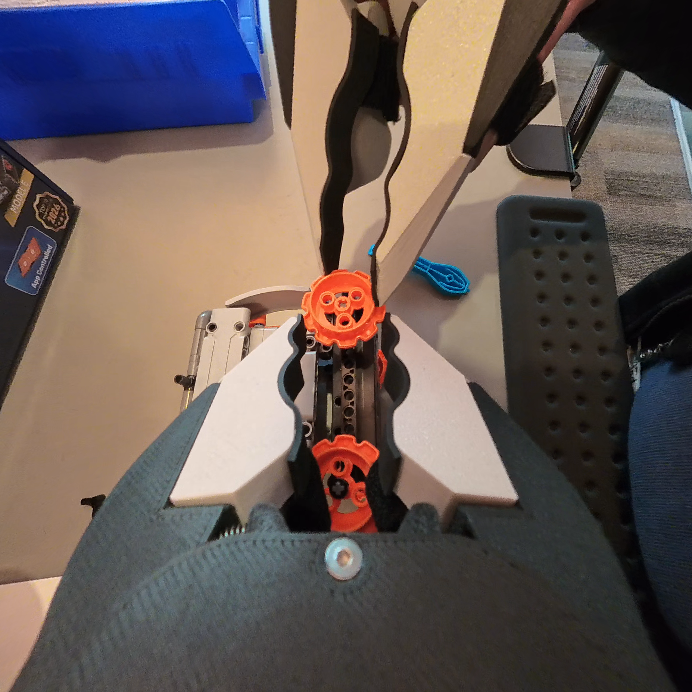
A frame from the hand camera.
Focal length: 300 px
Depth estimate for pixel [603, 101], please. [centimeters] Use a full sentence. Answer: From the lens, pixel [603, 101] is about 33.2 cm away.
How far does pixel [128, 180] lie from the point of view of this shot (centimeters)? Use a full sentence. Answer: In this image, the depth of pixel [128, 180] is roughly 30.2 cm.
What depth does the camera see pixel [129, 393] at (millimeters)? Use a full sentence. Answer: Looking through the camera, pixel [129, 393] is about 252 mm away.
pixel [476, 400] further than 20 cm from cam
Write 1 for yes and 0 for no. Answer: 0
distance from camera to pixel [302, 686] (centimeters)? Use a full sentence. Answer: Pixel [302, 686] is at a depth of 3.7 cm.
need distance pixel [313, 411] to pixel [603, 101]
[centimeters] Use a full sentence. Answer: Between pixel [313, 411] and pixel [603, 101], the distance is 46.0 cm.
